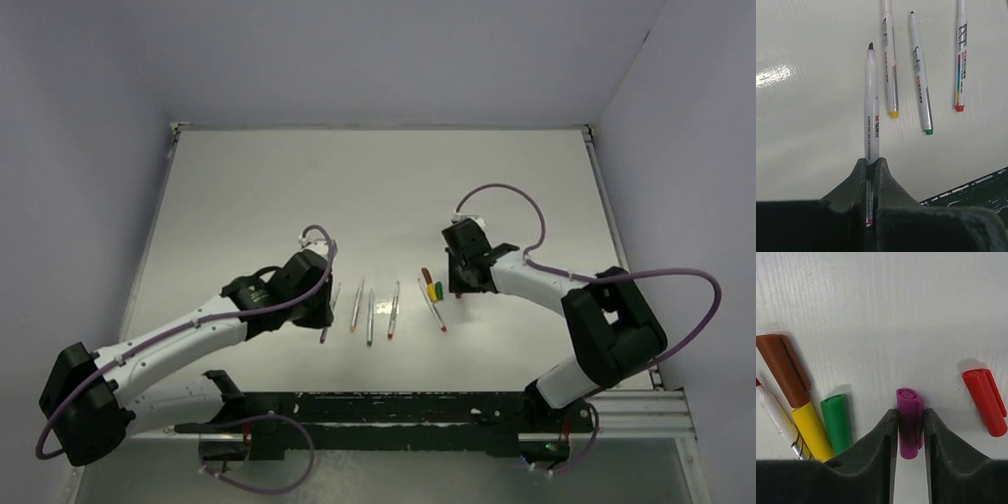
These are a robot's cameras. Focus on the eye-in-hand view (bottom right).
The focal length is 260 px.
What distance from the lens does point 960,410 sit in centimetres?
14.3

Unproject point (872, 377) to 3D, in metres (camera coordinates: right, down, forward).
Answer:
(-0.005, 0.000, 0.143)

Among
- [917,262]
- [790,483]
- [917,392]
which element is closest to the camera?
[790,483]

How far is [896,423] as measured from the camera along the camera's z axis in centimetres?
12.3

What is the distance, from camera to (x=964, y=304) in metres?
0.123

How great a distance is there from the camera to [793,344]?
5.61 inches

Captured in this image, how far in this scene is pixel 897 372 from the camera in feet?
0.461

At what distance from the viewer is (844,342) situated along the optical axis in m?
0.139

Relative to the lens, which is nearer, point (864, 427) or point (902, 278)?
point (902, 278)

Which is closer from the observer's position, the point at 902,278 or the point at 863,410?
the point at 902,278

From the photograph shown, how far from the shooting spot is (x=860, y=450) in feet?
0.285

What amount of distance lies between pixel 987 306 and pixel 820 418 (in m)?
0.110

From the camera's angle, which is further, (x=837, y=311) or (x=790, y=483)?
(x=837, y=311)

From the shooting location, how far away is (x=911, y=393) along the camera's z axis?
0.139m

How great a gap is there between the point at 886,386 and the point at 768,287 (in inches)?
2.98

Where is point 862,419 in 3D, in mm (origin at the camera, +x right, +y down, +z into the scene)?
(-11, 24, 153)

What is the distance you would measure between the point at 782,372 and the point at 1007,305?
0.386ft

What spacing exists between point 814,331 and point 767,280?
0.031 metres

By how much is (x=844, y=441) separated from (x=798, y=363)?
0.050m

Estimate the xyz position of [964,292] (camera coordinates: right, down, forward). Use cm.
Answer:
(4.0, -4.1, 12.1)

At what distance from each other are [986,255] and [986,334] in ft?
0.119

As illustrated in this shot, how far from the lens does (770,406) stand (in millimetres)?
152

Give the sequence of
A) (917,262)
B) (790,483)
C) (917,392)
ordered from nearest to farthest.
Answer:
(790,483) → (917,262) → (917,392)
